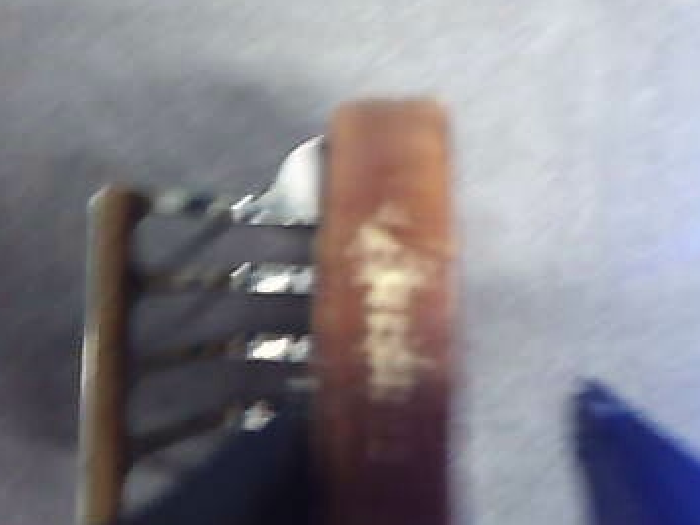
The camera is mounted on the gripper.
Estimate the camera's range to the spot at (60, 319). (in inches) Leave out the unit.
10.6
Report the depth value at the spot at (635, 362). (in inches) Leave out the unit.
9.5
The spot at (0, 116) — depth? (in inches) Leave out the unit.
10.6
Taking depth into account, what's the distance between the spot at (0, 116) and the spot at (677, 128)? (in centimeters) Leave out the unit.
19.1
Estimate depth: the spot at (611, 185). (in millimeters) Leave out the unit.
241
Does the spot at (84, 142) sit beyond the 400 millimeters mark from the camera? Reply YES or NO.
NO.
